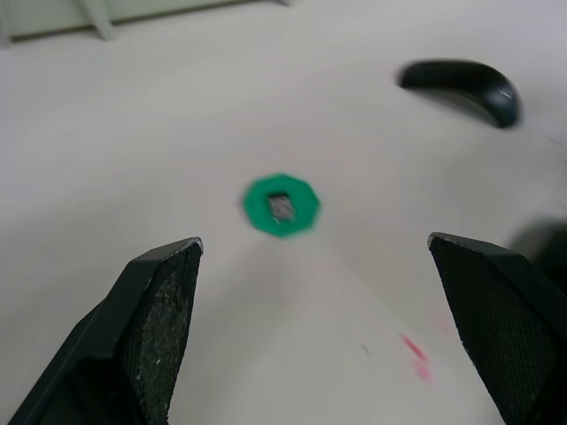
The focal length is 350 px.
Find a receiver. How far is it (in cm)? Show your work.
Location: (280, 206)
Opposite edges: (248, 216), (315, 192)
Apparent size = √((315 - 248)² + (216 - 192)²) = 71 px
True size ≈ 4.8 cm
Depth = focal length × true size / apparent size = 350 × 4.8 / 71 = 23.7 cm
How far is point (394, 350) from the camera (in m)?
0.15
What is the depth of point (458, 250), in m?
0.09
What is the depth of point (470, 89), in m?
0.31
